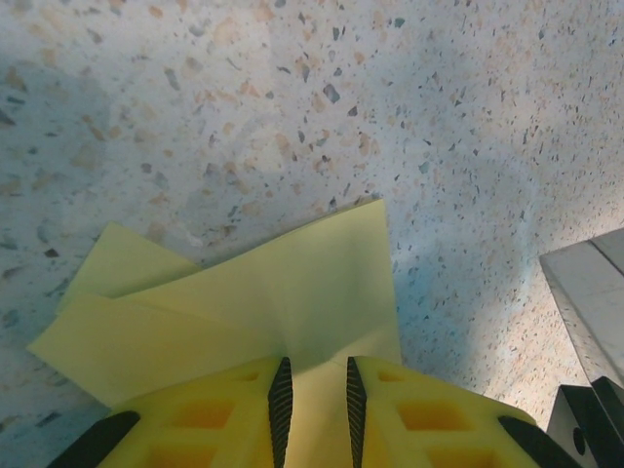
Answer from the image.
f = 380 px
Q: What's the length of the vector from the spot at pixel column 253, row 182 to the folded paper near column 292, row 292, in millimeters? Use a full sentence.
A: Taking depth into account, the spot at pixel column 253, row 182 and the folded paper near column 292, row 292 are 28 millimeters apart.
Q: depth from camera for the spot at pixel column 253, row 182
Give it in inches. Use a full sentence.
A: The spot at pixel column 253, row 182 sits 3 inches from the camera.
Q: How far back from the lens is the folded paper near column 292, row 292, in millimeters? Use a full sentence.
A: From the viewpoint of this photo, the folded paper near column 292, row 292 is 90 millimeters away.
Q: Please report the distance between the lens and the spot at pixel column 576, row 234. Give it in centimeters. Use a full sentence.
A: From where the picture was taken, the spot at pixel column 576, row 234 is about 20 centimeters away.
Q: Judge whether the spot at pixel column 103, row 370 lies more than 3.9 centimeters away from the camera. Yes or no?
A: Yes.
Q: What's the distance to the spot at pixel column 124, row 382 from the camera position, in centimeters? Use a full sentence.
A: The spot at pixel column 124, row 382 sits 7 centimeters from the camera.
